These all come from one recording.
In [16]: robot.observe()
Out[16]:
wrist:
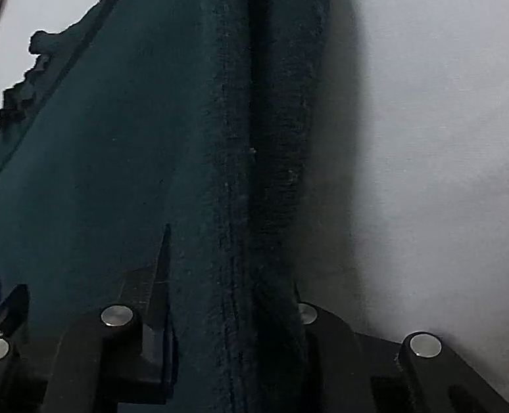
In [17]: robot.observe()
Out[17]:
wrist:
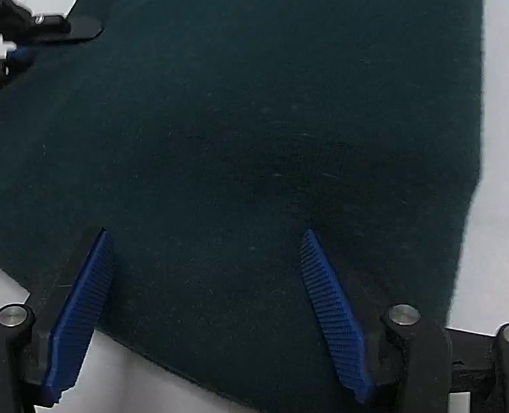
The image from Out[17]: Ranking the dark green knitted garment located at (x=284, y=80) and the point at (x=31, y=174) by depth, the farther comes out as the point at (x=31, y=174).
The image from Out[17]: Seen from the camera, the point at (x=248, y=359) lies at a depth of 11.8 centimeters.
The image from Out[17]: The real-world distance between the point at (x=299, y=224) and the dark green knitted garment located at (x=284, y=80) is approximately 5.4 centimeters.
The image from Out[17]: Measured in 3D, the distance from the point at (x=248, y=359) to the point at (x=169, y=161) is 8.1 centimeters.
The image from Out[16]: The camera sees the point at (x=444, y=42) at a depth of 8.1 centimeters.
